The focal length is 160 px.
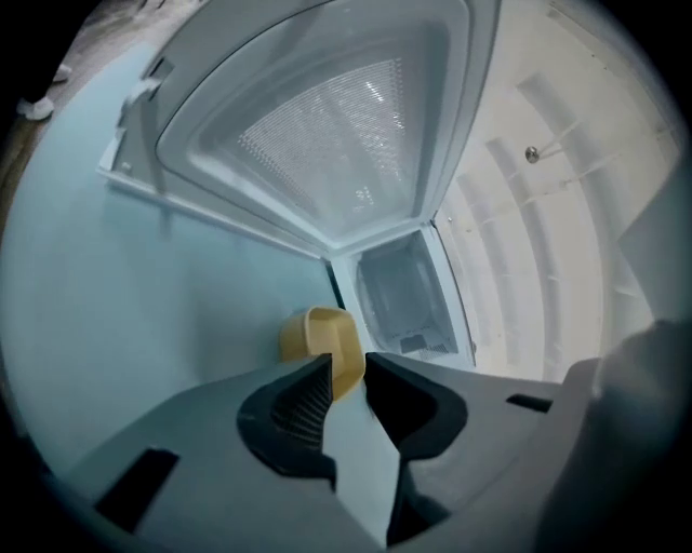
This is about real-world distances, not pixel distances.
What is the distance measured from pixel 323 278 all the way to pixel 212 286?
0.239 m

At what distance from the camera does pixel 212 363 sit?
0.097m

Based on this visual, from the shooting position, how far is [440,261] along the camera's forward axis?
30.0 cm

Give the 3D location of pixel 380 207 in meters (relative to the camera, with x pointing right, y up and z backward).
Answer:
(0.048, 0.099, -0.229)

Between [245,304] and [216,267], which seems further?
[245,304]

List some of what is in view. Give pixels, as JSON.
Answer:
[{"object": "open door", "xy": [324, 119]}, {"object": "container", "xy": [322, 344]}]

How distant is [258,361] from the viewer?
0.456ft

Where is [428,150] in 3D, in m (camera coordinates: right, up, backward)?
(0.077, 0.119, -0.125)

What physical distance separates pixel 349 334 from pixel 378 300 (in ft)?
1.154

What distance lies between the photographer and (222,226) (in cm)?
13.5

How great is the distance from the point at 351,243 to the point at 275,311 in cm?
18.3

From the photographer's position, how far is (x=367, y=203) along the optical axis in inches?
8.26

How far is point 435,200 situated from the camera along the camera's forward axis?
0.218 meters

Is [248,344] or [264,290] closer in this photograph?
[248,344]

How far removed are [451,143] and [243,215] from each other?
20.9 cm

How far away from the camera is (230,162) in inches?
3.56

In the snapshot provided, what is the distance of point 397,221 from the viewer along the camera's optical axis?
0.276 metres
